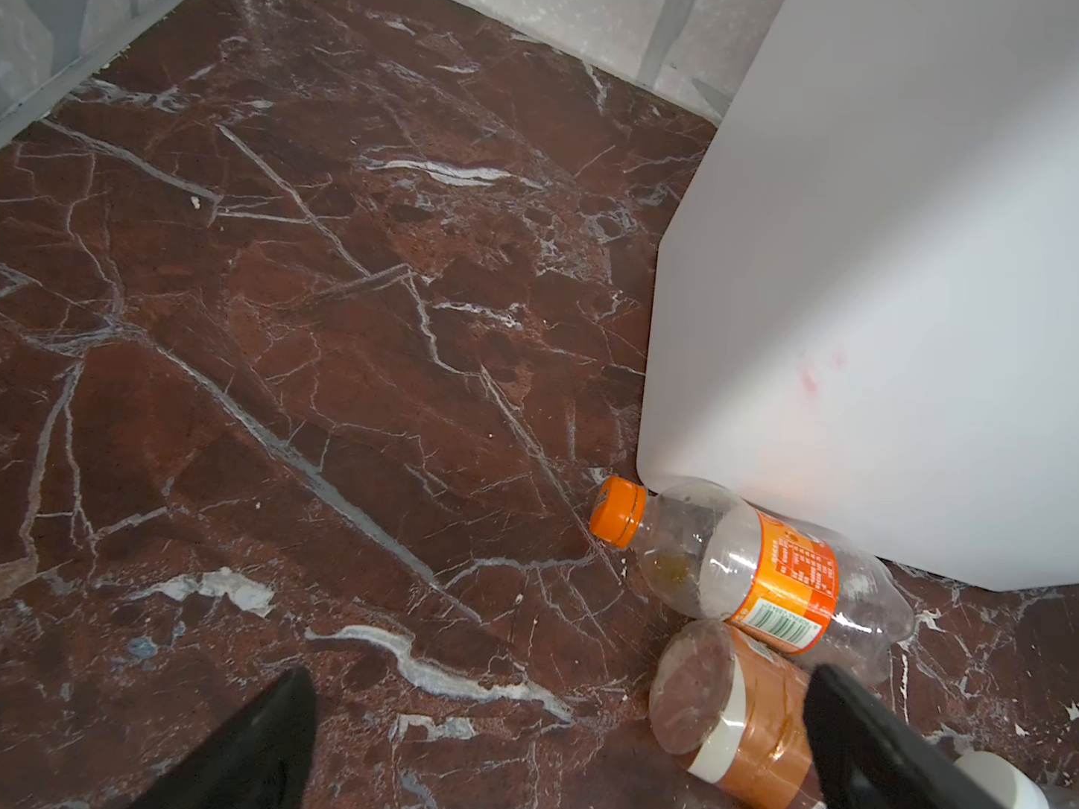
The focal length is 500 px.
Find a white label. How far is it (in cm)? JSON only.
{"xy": [770, 617], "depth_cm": 23.1}
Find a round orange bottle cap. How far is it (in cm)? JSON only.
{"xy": [616, 518], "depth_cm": 23.8}
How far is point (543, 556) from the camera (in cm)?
26.4
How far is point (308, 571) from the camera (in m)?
0.233
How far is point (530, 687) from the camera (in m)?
0.237
